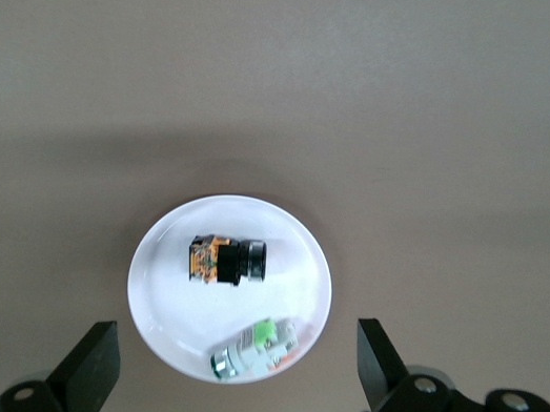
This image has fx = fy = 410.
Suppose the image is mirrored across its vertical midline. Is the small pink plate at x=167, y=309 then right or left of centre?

right

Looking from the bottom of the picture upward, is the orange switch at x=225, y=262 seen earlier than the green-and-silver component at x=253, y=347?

no

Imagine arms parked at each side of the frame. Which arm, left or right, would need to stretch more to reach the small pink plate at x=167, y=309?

right

